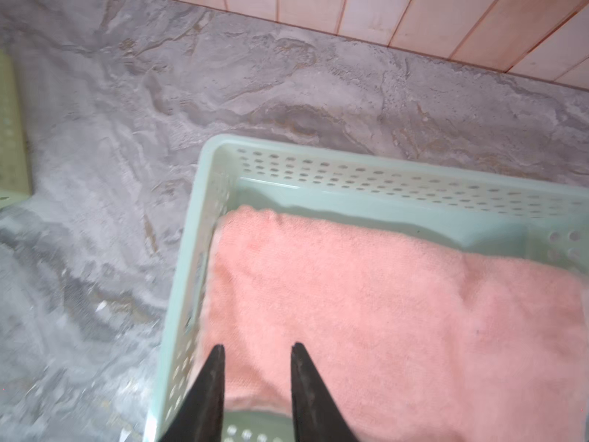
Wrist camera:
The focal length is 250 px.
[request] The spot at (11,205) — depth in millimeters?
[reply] 262 mm.
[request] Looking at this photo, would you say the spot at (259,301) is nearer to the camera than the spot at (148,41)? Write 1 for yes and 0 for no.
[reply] 1
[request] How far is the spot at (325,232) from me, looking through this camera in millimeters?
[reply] 258 mm.
